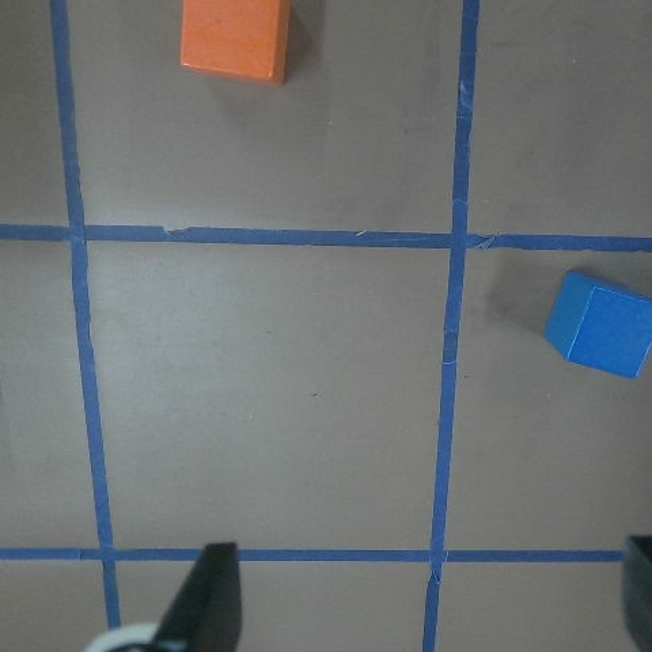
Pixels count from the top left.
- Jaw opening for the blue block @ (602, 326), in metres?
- Roughly 0.066 metres
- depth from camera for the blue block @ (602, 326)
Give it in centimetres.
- Roughly 37.9 centimetres
